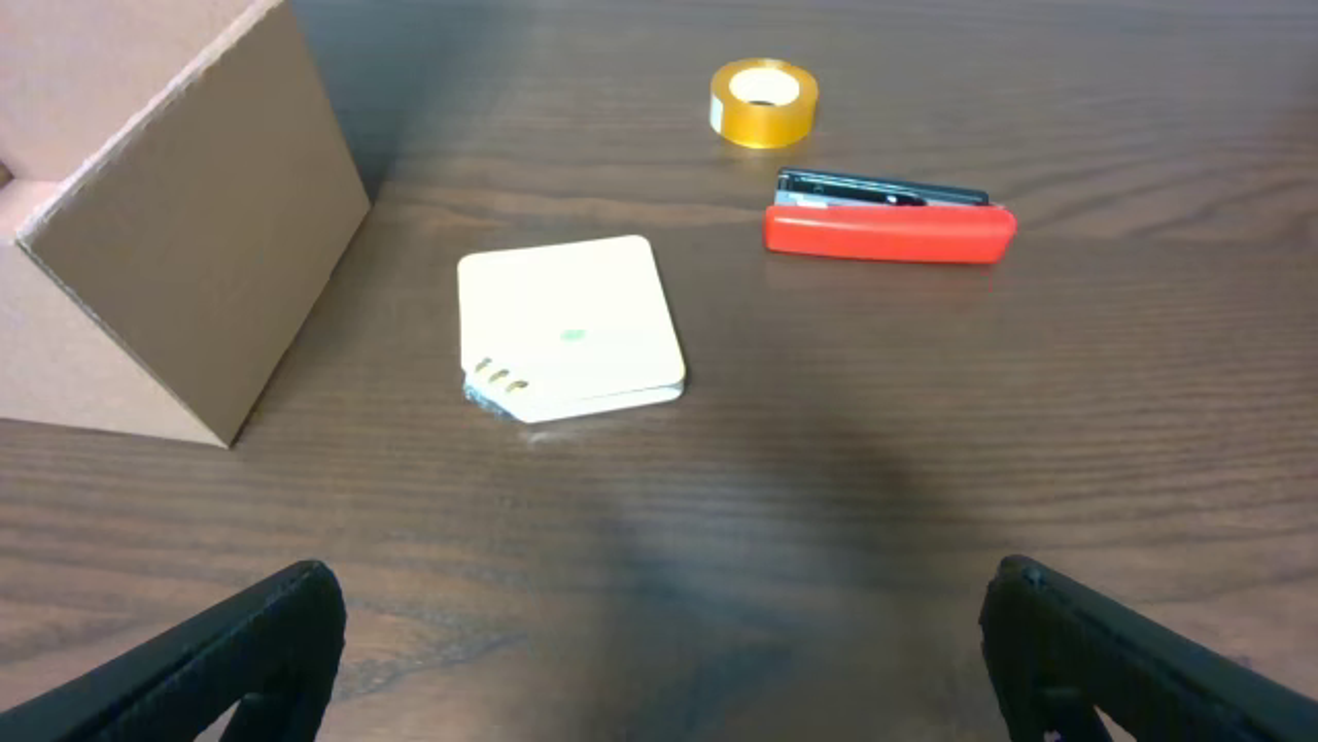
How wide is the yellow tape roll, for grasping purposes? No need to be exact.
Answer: About 52 millimetres, judging by the image.
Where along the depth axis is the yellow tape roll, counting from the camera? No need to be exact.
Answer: Roughly 350 millimetres.
